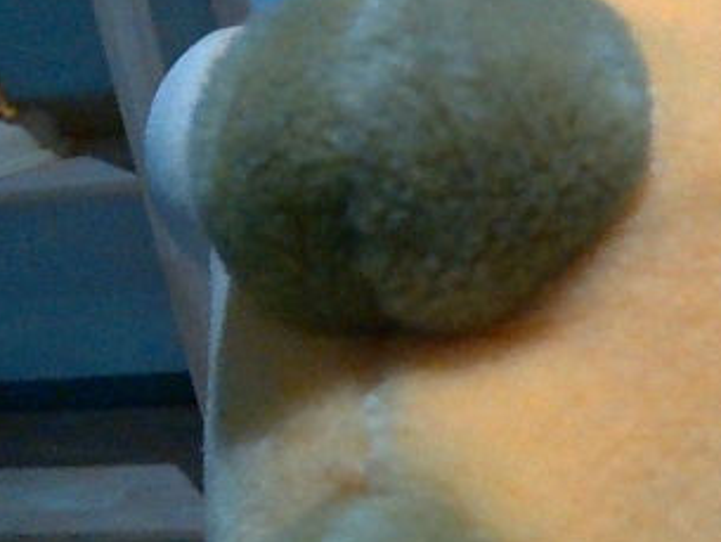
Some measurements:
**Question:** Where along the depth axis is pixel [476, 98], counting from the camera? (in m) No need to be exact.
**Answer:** 0.06

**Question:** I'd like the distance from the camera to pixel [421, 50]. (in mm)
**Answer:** 61

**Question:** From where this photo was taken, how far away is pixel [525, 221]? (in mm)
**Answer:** 62

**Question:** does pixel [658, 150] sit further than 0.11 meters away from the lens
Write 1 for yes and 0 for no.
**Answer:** 0

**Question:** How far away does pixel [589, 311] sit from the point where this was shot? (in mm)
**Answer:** 65

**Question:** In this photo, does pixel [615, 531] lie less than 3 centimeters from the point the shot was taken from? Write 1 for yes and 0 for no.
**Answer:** 0

